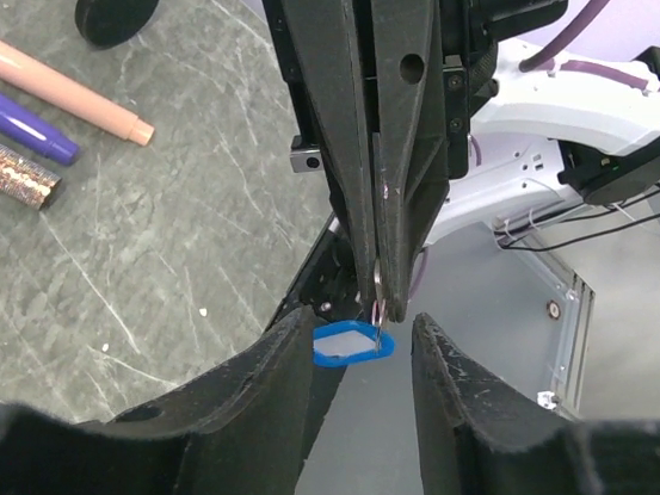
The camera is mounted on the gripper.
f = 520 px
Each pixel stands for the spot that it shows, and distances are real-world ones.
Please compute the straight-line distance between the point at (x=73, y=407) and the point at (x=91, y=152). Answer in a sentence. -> From the point at (x=73, y=407) to the point at (x=91, y=152) it is 271 mm.
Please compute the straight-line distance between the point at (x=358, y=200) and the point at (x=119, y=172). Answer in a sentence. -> From the point at (x=358, y=200) to the point at (x=119, y=172) it is 504 mm.
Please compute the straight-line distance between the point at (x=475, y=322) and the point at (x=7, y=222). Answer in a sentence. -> From the point at (x=475, y=322) to the point at (x=7, y=222) it is 644 mm.
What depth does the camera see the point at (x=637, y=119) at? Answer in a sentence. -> Along the camera's viewing axis, the point at (x=637, y=119) is 373 mm out.
